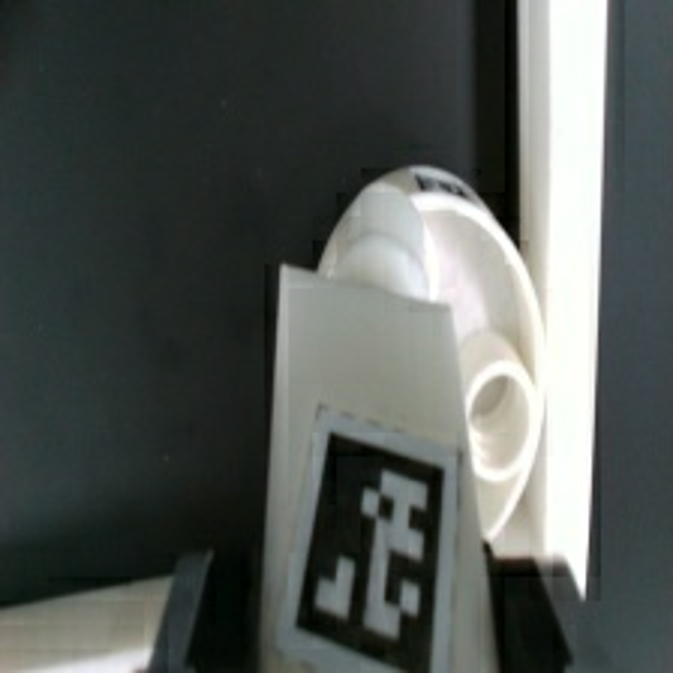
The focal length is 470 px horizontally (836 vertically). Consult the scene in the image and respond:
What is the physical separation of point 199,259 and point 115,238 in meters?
0.037

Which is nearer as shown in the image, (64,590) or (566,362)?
(566,362)

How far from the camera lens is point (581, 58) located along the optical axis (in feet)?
0.551

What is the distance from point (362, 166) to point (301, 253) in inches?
1.36

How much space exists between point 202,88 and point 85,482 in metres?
0.127

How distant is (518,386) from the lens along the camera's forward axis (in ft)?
0.673

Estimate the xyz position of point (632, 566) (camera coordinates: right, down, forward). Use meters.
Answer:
(0.155, 0.071, 0.254)

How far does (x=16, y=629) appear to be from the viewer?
0.787 ft

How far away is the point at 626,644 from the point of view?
26.6 cm

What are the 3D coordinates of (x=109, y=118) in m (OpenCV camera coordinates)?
(-0.097, -0.050, 0.199)

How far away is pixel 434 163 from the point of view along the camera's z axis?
20.5 centimetres

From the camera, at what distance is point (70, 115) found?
7.81 inches

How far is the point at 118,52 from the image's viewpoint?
194mm

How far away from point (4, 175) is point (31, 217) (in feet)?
0.046

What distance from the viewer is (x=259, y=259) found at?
0.699 feet

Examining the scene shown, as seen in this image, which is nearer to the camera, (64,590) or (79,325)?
(79,325)

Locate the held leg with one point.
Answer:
(377, 482)

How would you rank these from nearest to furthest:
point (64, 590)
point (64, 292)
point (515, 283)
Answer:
point (515, 283) < point (64, 292) < point (64, 590)
